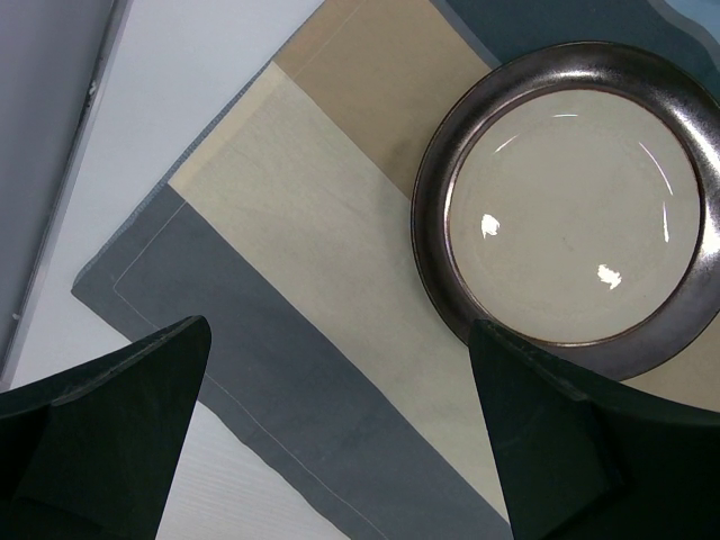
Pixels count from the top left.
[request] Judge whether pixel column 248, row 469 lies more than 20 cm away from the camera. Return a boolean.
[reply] true
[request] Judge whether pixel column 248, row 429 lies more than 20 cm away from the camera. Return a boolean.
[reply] true
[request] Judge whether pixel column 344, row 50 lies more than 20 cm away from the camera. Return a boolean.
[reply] true
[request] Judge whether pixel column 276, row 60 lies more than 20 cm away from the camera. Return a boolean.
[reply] true
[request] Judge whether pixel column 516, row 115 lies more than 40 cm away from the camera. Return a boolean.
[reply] false
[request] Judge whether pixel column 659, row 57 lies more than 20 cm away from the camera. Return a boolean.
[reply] true
